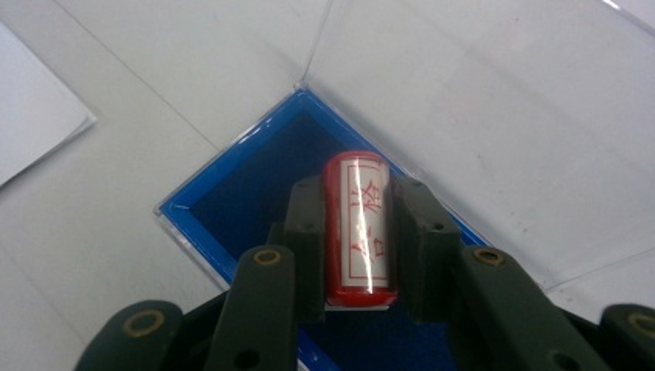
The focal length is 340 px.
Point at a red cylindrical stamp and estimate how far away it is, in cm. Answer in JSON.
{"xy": [360, 258], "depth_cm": 8.9}
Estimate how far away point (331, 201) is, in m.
0.098
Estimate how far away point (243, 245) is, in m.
0.132
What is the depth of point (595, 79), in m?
0.190
